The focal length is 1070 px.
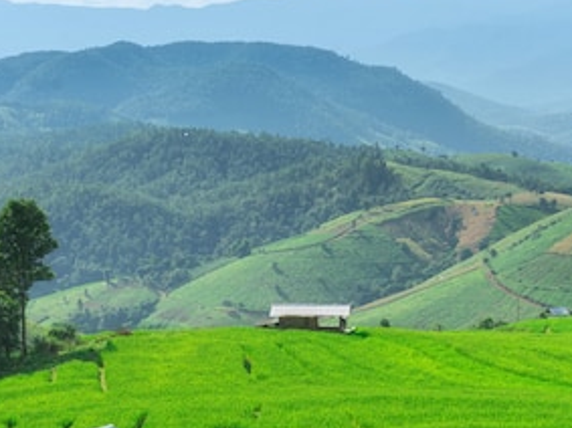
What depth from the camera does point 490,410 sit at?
217 feet

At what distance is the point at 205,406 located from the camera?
6643 cm

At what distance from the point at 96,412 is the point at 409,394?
20496 millimetres

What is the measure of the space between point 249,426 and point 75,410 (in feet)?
38.5

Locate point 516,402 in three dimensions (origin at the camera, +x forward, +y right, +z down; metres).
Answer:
(68.71, 14.33, 11.87)

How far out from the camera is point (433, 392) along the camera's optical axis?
72164 mm

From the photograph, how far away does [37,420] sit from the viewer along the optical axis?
62566 mm

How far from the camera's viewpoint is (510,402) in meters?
68.7

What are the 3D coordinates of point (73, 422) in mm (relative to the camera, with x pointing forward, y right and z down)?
(61610, -12393, 12259)

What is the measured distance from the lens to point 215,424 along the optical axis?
202 ft

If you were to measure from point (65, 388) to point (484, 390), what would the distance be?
2926 cm

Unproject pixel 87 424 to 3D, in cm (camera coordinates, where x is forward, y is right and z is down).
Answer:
(6047, -1134, 1214)

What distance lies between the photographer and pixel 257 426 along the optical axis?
201ft

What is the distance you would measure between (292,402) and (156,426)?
10027 millimetres

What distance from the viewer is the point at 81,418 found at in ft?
204

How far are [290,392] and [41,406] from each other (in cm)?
1677

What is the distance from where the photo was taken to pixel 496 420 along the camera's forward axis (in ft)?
208
